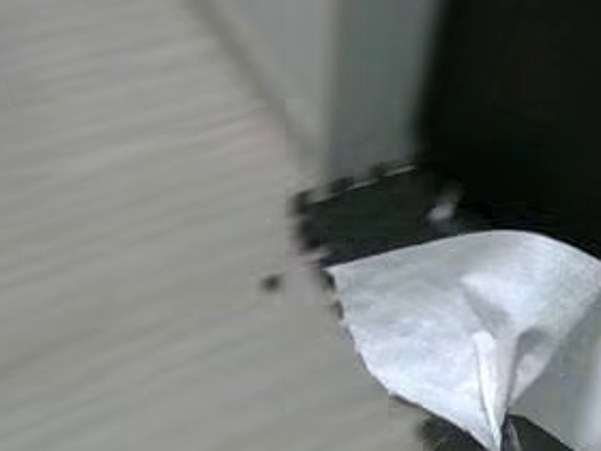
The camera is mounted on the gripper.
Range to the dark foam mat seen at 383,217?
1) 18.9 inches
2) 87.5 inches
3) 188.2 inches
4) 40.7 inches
4

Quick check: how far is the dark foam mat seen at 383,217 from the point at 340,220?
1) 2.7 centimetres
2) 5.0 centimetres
2

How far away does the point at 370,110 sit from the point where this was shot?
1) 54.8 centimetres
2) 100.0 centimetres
2

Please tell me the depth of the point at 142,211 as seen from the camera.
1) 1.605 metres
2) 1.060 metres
2

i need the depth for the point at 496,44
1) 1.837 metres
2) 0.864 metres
2

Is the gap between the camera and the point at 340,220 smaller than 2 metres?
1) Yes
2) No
1

